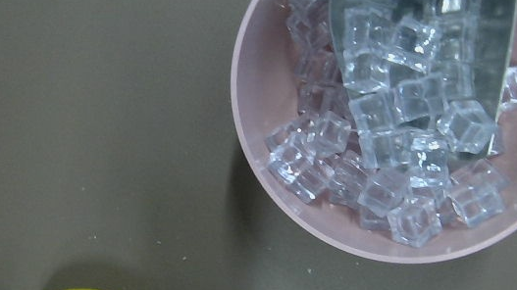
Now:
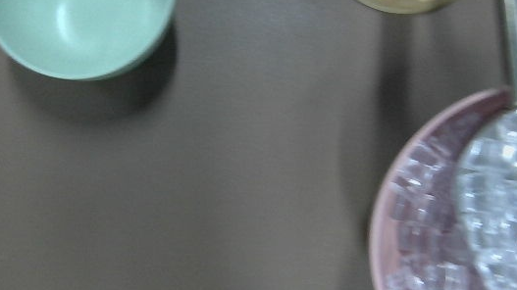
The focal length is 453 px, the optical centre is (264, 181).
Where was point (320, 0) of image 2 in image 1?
out of view
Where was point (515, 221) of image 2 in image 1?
[393, 62]
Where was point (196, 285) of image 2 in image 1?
[93, 121]
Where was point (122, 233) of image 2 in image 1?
[30, 58]
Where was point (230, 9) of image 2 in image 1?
out of view
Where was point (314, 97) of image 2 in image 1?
out of view
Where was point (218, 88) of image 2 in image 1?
out of view
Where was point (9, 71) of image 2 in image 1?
out of view
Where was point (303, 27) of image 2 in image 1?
out of view
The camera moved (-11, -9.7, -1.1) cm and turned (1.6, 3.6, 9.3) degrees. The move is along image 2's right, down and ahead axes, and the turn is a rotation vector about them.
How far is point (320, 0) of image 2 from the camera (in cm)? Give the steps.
Same point in image 1: out of view, so can't triangulate
Depth ≈ 37.1 cm
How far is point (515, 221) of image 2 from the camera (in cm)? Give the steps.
Same point in image 1: (393, 62)
Lens distortion: small
With the camera's turn undone = (393, 62) rotated by (-1.6, -3.6, -9.3) degrees = (343, 60)
Disparity in x = 343 − 515 = -172 px
Pixels from centre = 343 − 264 = 79 px
Depth = (focal length × move right − pixels from centre × move ahead) ÷ disparity = (453 × (-11) − 79 × (-1.1)) ÷ (-172) = (-4983 − (-86.9)) ÷ (-172) = -4896.1 ÷ (-172) = 28.5 cm
